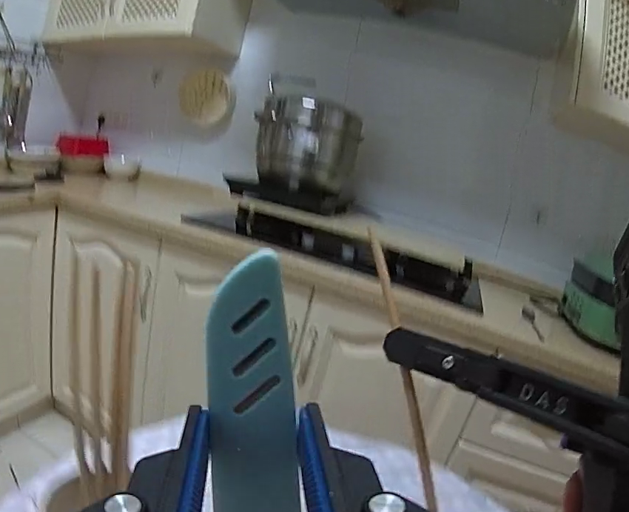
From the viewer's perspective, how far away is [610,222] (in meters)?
1.24

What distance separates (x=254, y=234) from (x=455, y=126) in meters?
0.74

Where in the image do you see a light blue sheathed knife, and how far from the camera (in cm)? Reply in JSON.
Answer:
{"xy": [250, 386], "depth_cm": 11.6}

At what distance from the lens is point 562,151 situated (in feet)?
4.14

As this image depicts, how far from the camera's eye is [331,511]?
0.08 m

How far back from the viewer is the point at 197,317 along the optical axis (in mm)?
1076

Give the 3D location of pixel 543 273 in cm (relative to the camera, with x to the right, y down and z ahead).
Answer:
(73.8, 3.7, 133.3)

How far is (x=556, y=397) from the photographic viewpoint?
0.14 meters

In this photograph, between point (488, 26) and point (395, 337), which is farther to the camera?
point (488, 26)

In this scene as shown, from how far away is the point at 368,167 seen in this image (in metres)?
1.48

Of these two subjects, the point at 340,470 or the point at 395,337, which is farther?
the point at 395,337

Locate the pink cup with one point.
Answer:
(68, 502)

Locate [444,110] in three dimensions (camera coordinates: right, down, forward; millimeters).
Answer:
(424, -470, 1375)

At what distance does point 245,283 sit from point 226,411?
0.04 metres

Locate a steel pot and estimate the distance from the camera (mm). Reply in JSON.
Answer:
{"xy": [305, 142], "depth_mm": 1144}

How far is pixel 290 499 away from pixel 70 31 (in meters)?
1.84

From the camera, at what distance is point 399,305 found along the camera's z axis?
0.91 m

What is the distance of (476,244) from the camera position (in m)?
1.40

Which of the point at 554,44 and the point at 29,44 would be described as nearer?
the point at 554,44

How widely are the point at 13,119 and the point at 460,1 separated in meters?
1.63
